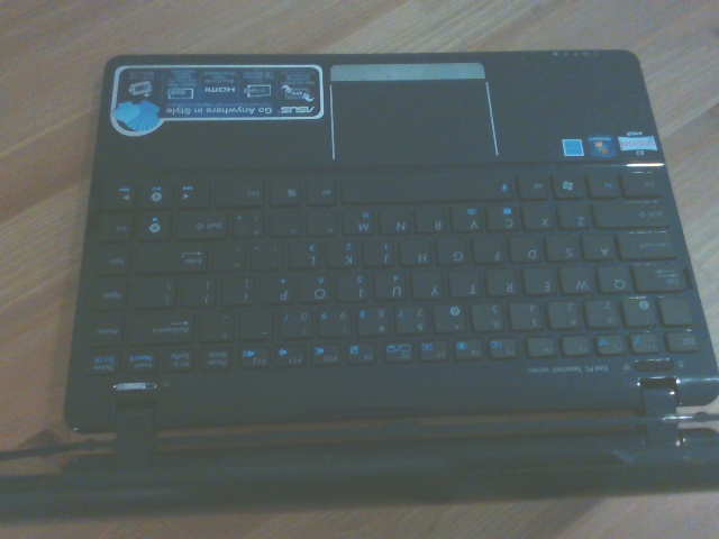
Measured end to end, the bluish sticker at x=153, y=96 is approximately 11.1 cm.
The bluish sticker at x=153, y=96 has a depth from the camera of 36.2 cm.
